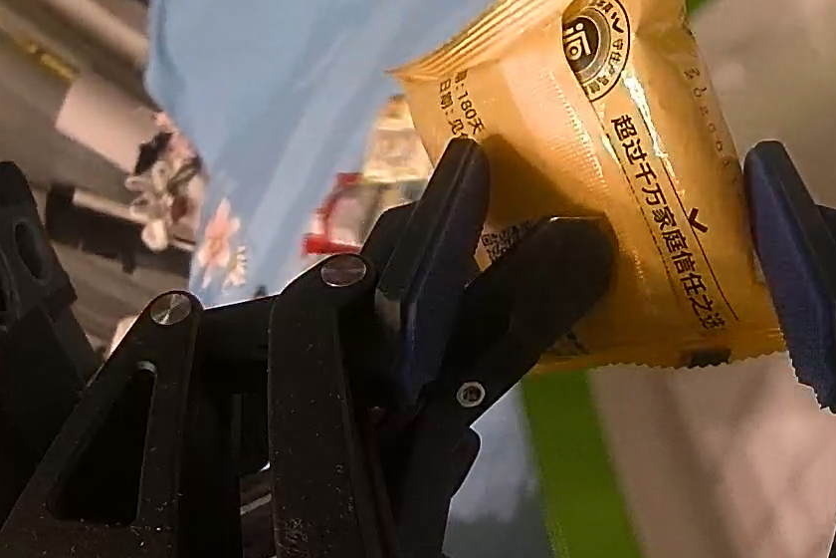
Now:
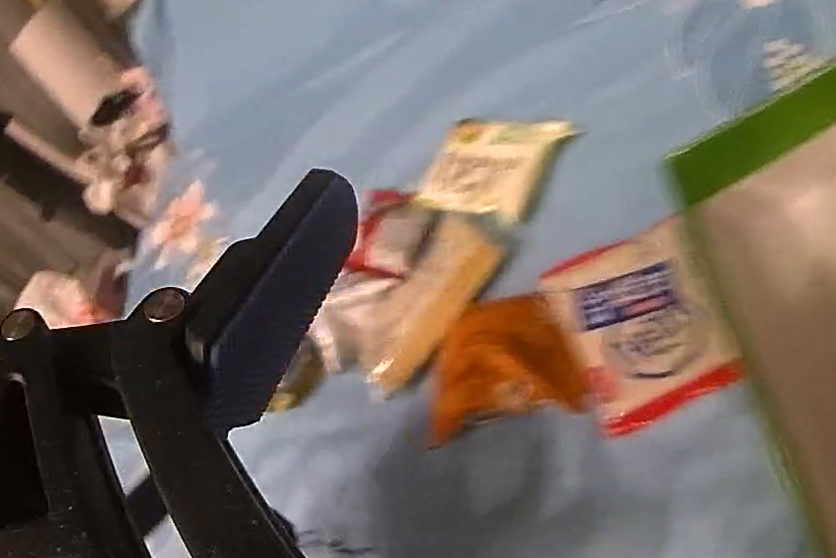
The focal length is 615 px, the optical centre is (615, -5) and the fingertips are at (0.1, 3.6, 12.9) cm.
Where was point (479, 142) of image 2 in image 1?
[402, 117]
